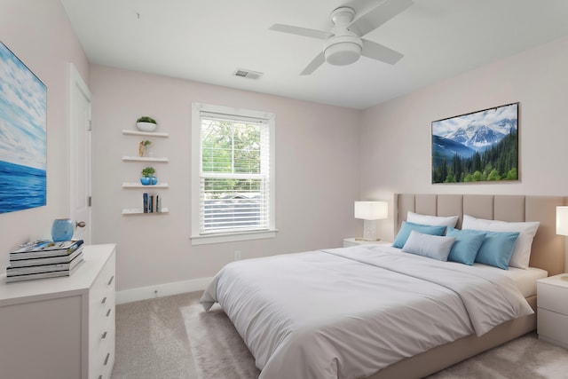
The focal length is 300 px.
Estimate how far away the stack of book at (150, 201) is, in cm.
344.9
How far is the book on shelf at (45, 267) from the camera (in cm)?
141.4
